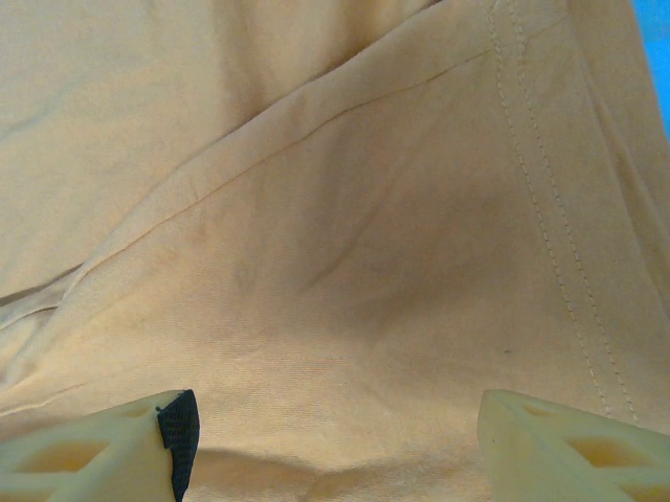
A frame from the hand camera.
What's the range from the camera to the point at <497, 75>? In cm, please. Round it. 13
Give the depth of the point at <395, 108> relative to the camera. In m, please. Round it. 0.14
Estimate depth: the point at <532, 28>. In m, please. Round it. 0.13
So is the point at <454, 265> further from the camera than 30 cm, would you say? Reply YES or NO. NO
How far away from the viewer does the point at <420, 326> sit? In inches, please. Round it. 5
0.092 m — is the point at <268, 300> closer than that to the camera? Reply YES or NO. NO
